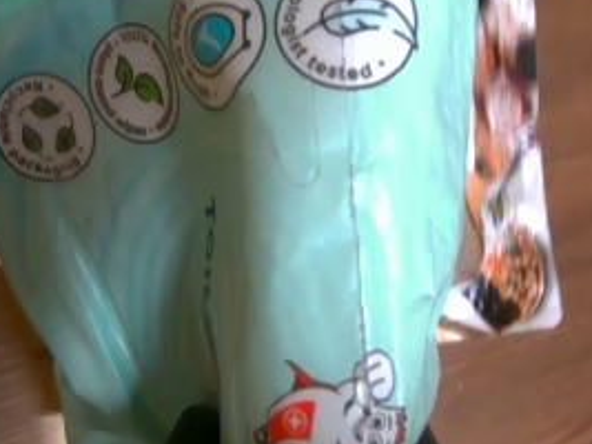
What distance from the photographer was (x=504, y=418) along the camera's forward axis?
367 millimetres

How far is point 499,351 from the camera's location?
14.08 inches

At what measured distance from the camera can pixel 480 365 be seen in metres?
0.355

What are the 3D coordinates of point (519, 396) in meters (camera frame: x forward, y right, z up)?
(0.367, 0.110, -0.086)

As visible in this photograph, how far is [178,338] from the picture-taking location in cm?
9.8

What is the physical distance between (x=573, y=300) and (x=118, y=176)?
0.317m

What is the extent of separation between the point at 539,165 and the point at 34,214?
0.830 feet

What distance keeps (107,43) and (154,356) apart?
4.4 cm

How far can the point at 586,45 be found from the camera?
0.341m

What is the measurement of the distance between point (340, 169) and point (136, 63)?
33 millimetres

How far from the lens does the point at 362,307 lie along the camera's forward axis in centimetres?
8.0

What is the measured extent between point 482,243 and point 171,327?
237 millimetres

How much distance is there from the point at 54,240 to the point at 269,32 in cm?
4.7

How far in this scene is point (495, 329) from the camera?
1.117ft

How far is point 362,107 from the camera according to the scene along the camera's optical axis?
0.264 ft

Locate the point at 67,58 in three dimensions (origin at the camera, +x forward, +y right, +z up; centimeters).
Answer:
(9.8, -3.2, 2.3)

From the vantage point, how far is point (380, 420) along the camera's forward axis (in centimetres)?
8.0

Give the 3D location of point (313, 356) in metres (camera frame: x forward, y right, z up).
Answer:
(0.079, 0.002, -0.014)
